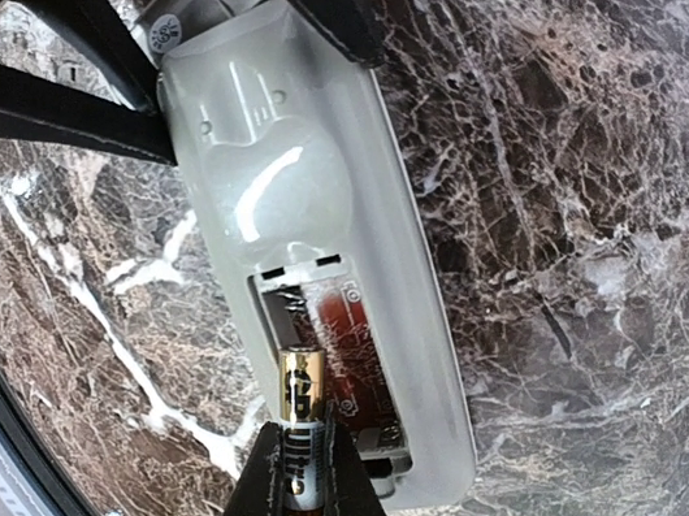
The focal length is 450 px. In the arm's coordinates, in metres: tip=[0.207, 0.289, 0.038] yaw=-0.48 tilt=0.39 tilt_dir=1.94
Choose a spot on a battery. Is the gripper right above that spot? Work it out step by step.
Battery: pixel (300, 361)
Going straight down, the gripper lands at: (302, 439)
Error right in the picture ≈ 0.001 m
Error up in the picture ≈ 0.023 m
Picture right, in the arm's axes = (cos(yaw), sin(yaw)) = (cos(-0.48), sin(-0.48)) = (0.887, -0.462)
Picture up, in the arm's axes = (-sin(yaw), cos(yaw)) = (0.462, 0.887)
Move = error right × picture right + error up × picture up = 0.001 × (0.887, -0.462) + 0.023 × (0.462, 0.887) = (0.012, 0.020) m
Goal = tip + move = (0.207, 0.289) + (0.012, 0.020) = (0.219, 0.309) m
Length of the move = √(0.012² + 0.020²) = 0.023 m
Lined up (within 0.02 m)? 0.023 ≥ 0.02, so no
